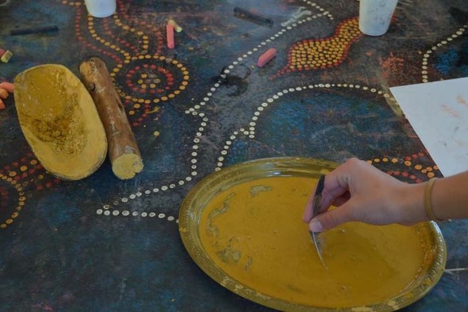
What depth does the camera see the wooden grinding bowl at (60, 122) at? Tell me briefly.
1.34m from the camera.
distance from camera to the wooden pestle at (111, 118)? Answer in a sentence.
It's roughly 1.32m from the lens.
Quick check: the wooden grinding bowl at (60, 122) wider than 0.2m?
Nope
